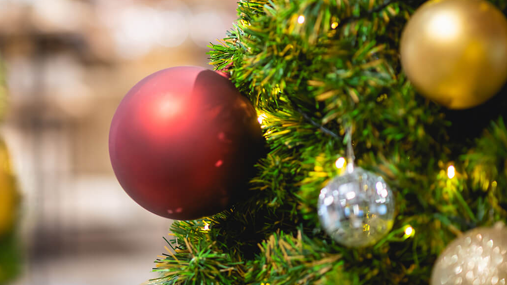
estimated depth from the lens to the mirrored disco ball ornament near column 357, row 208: 23.7 inches.
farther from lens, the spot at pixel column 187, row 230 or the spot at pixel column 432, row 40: The spot at pixel column 187, row 230.
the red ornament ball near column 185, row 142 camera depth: 26.8 inches.
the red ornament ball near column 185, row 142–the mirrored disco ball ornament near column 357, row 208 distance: 5.5 inches.
